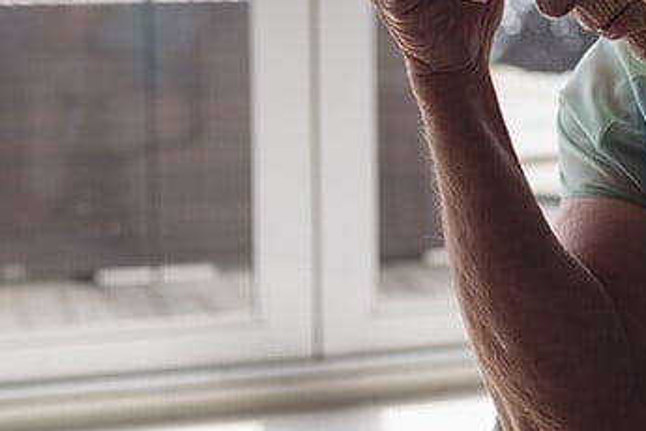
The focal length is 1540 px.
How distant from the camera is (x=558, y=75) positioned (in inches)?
116

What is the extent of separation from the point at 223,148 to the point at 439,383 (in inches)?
22.9

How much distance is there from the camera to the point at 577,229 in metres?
1.22

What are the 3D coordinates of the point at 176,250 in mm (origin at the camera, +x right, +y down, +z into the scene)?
(-269, 63, 2856)

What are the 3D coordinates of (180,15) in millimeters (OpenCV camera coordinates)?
(-256, -359, 2756)

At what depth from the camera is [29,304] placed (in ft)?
9.15

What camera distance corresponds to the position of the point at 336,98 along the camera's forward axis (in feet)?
9.13

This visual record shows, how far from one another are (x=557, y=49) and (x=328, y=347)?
0.71 m

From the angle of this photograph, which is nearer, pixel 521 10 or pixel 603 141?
pixel 603 141

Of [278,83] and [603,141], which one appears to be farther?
[278,83]

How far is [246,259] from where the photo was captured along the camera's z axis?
2.87 meters

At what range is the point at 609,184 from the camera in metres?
1.23

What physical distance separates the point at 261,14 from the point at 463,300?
1.58m

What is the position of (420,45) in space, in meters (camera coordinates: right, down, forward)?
(0.07, -0.13, 1.15)

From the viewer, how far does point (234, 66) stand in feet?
9.16

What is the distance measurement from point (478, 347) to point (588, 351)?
0.35 ft

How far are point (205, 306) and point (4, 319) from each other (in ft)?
1.18

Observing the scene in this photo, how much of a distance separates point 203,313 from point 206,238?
14cm

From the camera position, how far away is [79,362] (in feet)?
9.07

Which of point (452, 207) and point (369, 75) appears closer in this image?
point (452, 207)

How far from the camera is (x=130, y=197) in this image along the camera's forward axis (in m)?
2.82
